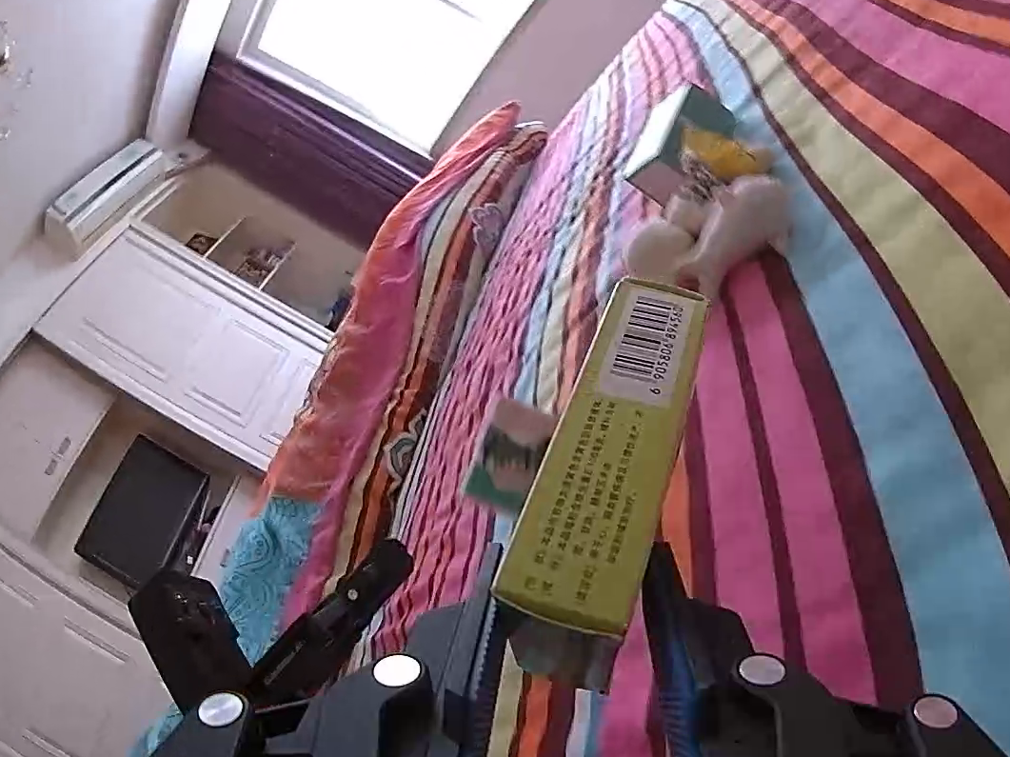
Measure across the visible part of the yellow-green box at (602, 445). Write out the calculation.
True span ≈ 2.5 cm
Edges: (554, 430), (673, 468)
Span in pixels = √((673 − 554)² + (468 − 430)²) = 125 px
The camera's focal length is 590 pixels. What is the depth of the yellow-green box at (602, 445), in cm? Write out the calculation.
Distance = focal length × true span / span in pixels = 590 × 2.5 / 125 = 11.8 cm
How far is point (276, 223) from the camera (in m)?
2.798
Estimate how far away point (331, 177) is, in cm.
262.7
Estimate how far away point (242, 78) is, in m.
2.277
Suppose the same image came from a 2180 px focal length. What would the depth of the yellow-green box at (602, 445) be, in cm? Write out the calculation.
Distance = focal length × true span / span in pixels = 2180 × 2.5 / 125 = 43.6 cm
